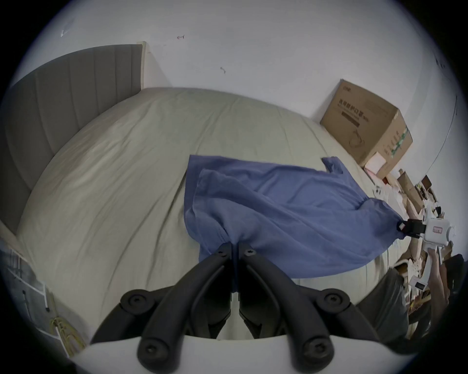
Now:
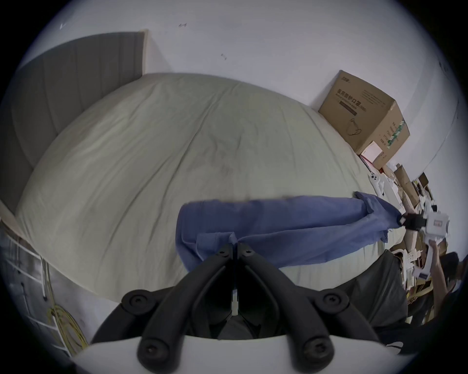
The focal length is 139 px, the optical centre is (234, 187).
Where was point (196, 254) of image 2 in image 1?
hidden
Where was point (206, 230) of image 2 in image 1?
hidden
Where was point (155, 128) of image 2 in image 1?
[149, 157]
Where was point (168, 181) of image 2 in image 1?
[161, 223]
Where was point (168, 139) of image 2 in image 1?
[161, 170]
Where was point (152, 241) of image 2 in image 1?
[149, 288]
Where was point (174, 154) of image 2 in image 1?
[168, 190]
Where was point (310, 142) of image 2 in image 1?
[313, 161]
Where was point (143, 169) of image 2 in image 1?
[136, 208]
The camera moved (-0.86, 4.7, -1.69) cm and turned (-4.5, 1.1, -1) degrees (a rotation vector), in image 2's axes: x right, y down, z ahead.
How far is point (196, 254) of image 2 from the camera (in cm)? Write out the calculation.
Same point in image 1: hidden, so can't triangulate
Depth ≈ 15.3 cm
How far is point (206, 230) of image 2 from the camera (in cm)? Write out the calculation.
Same point in image 1: hidden, so can't triangulate
Depth ≈ 17.6 cm
